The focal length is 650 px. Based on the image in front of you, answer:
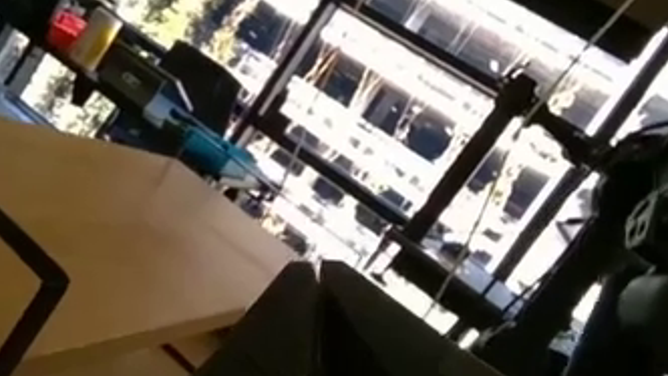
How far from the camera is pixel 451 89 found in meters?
3.168

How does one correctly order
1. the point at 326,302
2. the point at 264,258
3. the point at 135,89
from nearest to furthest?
1. the point at 326,302
2. the point at 264,258
3. the point at 135,89

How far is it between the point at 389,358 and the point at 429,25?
3220 millimetres

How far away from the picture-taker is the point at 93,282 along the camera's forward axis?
0.267m

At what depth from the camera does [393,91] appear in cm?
320.8

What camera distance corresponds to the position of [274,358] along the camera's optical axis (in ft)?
0.230

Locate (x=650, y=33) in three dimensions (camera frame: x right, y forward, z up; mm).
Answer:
(1361, 2992, 675)

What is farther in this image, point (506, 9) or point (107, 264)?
point (506, 9)

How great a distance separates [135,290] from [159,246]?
0.250ft

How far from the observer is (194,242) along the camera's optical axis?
40.8cm

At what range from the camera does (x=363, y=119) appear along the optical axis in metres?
3.234

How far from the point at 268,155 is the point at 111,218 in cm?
298.2

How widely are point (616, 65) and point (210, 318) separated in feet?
10.075

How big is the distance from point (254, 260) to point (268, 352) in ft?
1.286

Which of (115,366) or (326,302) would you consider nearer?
(326,302)

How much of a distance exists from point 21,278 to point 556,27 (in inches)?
123.24

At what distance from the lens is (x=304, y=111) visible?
3.271 m

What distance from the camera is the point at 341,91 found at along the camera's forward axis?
3241mm

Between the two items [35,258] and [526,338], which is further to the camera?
[526,338]

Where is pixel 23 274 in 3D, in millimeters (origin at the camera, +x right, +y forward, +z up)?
(-116, 232, -33)

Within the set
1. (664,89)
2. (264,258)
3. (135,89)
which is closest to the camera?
(264,258)

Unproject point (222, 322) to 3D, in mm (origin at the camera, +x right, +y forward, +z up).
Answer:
(-59, 338, -71)

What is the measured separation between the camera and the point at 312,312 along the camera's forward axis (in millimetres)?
85
